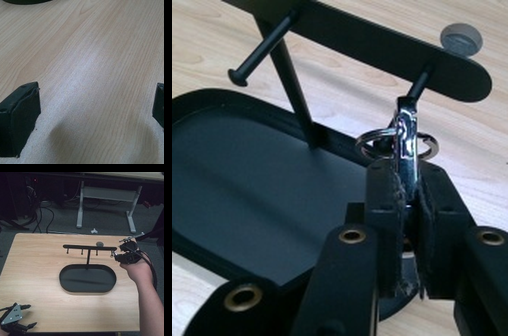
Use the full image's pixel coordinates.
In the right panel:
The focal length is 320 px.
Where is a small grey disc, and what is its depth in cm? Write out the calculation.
Location: (461, 37)
Edge pixels: (442, 29), (479, 48)
Size in pixels = sqrt((479 - 442)^2 + (48 - 29)^2) = 42 px
Physical size ≈ 4.8 cm
Depth = focal length * physical size / size in pixels = 320 * 4.8 / 42 = 36.6 cm
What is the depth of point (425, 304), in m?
0.28
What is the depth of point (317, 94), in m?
0.34
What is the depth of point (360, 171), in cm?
31.4
